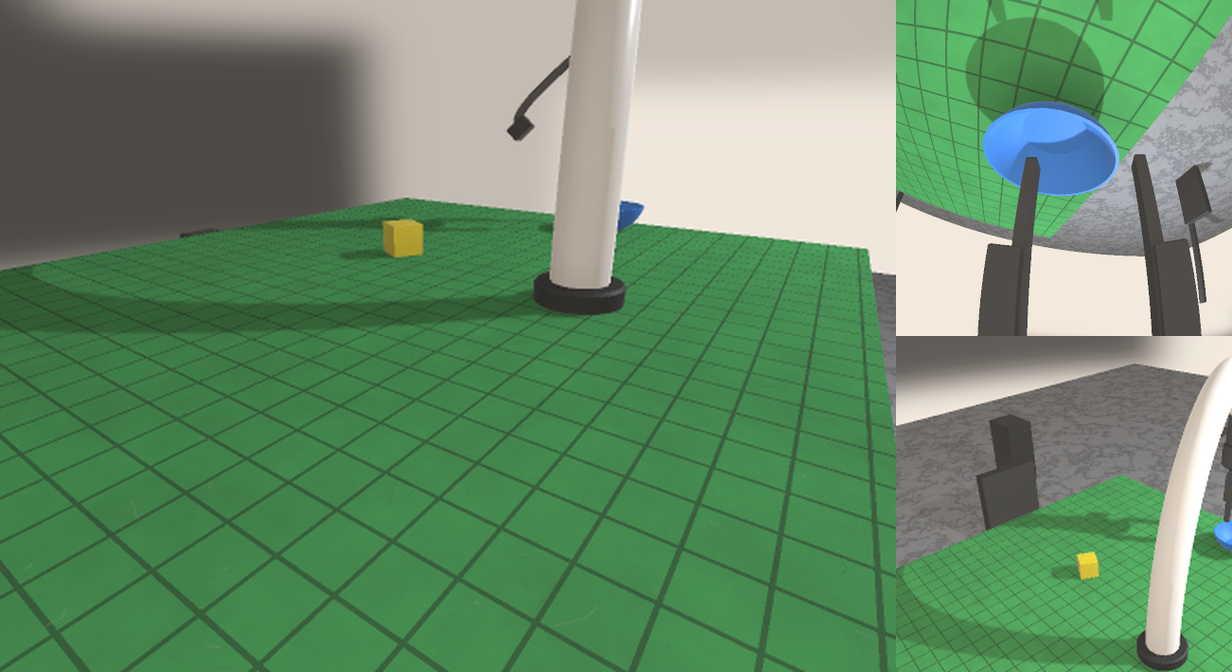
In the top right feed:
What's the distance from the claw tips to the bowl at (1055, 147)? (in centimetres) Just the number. 8.4
